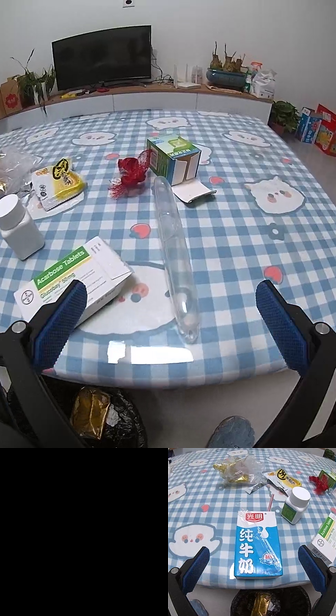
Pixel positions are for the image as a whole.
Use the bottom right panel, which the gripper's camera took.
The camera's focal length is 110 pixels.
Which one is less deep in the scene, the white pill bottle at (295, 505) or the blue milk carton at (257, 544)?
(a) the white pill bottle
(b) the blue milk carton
b
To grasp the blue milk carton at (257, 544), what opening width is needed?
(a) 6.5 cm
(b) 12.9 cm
a
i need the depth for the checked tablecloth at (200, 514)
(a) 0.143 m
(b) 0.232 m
b
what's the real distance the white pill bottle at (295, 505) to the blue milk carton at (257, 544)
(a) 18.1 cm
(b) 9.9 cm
b
